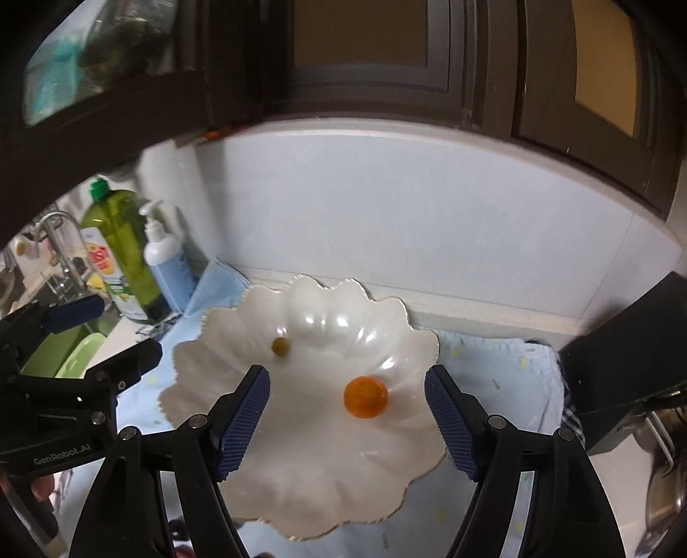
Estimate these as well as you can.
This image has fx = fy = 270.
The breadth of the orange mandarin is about 4.6 centimetres.
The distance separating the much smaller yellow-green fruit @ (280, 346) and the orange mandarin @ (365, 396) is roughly 12.6 centimetres.
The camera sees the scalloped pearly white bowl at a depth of 21.1 centimetres.
